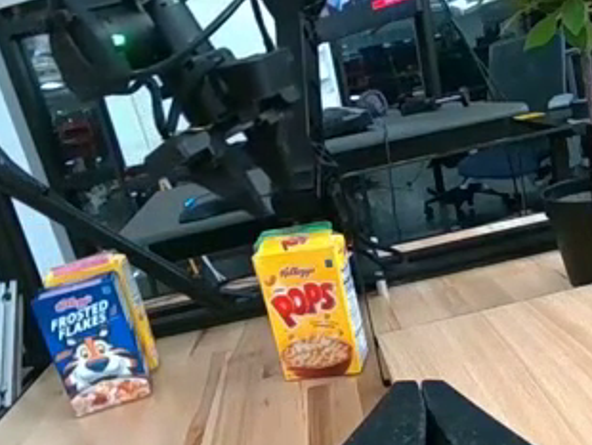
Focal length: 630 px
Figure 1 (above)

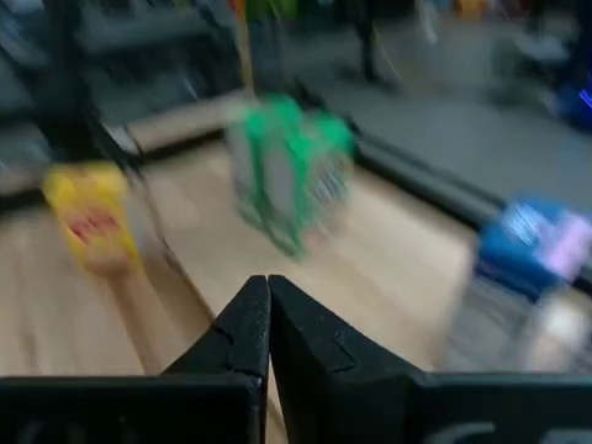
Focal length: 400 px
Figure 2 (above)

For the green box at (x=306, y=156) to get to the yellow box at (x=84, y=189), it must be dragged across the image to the left.
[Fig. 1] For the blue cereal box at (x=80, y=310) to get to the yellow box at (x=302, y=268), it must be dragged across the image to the right.
